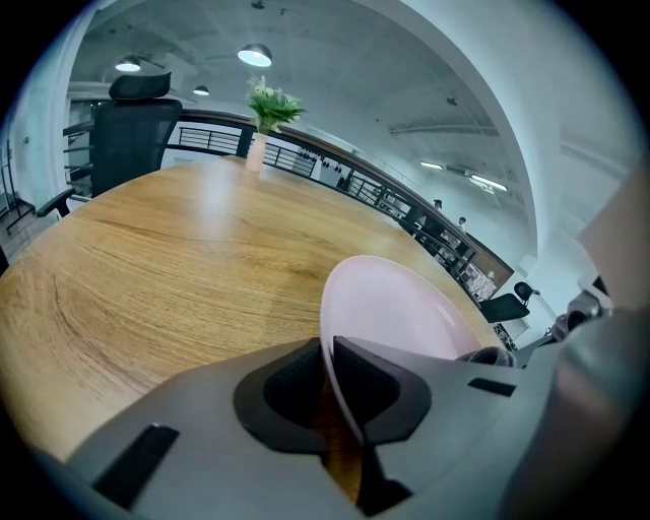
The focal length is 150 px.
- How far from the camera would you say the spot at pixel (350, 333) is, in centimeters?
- 13.2 cm
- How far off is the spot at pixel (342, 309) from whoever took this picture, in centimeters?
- 14.3 cm
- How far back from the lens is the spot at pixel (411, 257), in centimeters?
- 42.7 cm
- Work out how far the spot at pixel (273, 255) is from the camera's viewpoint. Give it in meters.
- 0.178 m
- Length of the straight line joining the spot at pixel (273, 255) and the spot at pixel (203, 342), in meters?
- 0.118 m
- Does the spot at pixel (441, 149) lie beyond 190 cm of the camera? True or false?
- true
